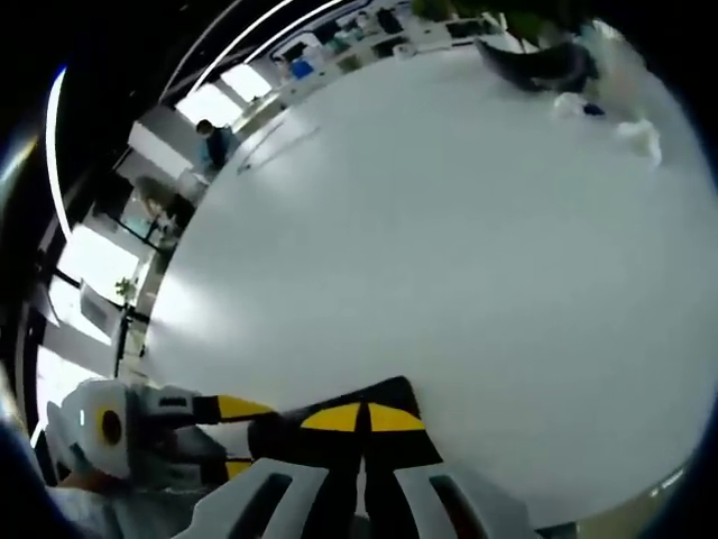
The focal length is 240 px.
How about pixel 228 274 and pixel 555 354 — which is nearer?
pixel 555 354

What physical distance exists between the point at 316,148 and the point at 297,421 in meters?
0.404

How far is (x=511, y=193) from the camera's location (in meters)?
0.148

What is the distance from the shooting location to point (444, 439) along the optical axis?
0.111m

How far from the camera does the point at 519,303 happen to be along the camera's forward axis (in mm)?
120

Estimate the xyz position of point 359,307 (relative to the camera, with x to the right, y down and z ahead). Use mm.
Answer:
(-2, 12, 178)

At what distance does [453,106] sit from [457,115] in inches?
1.28

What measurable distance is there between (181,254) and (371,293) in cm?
78.1

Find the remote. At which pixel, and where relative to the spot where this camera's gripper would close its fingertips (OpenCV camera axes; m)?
(395,392), offset (0.007, 0.001, -0.005)

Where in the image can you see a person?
(213, 144)

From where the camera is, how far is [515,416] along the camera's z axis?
0.316 feet

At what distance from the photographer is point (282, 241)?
273 millimetres

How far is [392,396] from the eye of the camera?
0.398ft

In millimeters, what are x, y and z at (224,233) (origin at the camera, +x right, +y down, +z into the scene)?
(-279, -118, 419)

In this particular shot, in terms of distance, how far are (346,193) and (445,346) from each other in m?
0.194

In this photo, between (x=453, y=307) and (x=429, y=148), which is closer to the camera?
(x=453, y=307)

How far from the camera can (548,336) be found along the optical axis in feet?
0.339

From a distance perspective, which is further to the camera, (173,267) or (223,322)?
(173,267)

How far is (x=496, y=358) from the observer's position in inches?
4.54
